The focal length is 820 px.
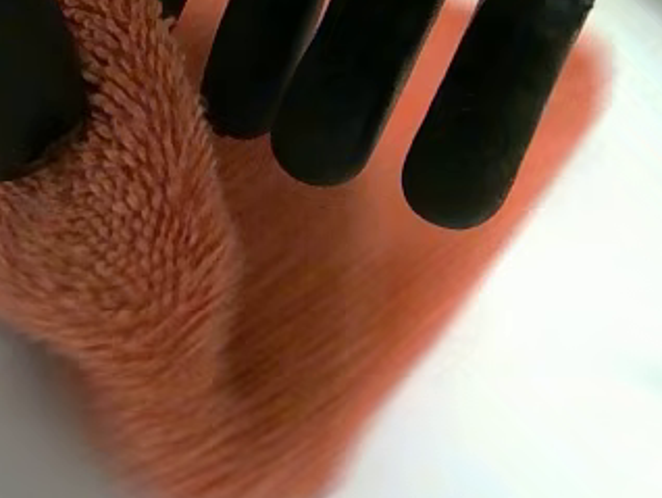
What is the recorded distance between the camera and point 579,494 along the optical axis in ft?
0.651

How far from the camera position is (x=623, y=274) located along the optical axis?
0.929ft

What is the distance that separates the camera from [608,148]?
0.358 m

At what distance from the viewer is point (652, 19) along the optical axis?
623 millimetres

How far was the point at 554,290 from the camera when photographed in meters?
0.252

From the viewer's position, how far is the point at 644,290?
0.926 feet

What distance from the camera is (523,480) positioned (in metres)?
0.191

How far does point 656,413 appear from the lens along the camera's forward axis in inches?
9.38

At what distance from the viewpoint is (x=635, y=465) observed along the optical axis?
21.8cm
